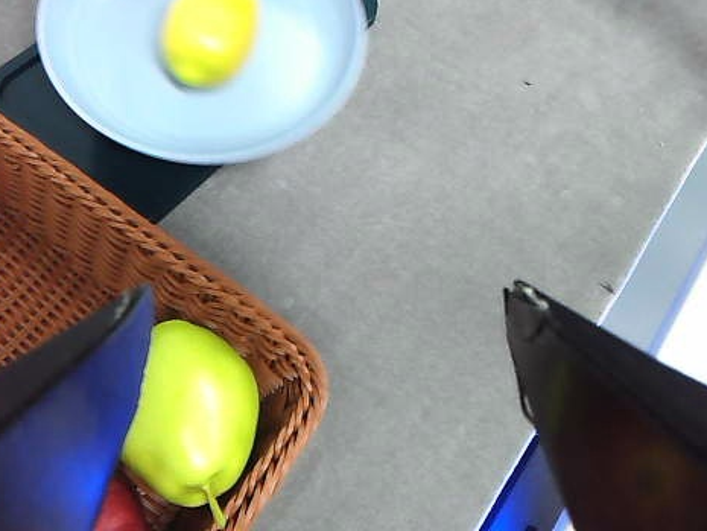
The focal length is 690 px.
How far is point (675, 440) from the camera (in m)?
0.079
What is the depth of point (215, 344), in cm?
33.9
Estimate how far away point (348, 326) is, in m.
0.423
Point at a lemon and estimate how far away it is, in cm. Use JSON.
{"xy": [207, 37], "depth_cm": 45.6}
